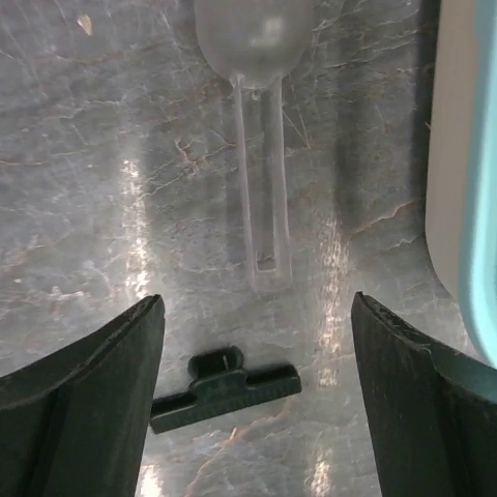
How far in front of the end effector tip, along its axis, is the scoop at (252, 31)? Measure in centimetres. Just the number. Answer: 14.5
My fingers vs the scoop at (252, 31): how far apart, left to right? Measure in centimetres. Just the number. Count right as positive. Answer: -0.4
